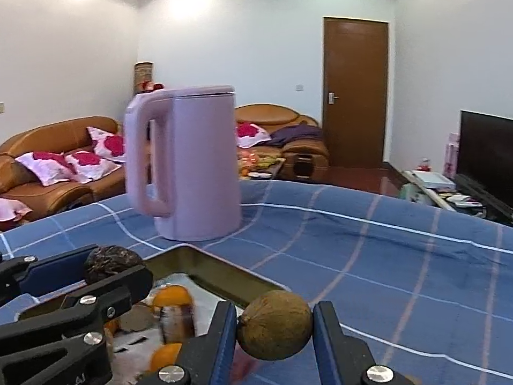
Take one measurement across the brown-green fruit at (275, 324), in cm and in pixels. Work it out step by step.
Actual size ~ 2.7 cm
Edge pixels: (275, 289), (275, 361)
Size in pixels = 361 - 289 = 72 px
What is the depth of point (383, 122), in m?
4.139
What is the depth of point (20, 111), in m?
2.175
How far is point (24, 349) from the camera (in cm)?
8.9
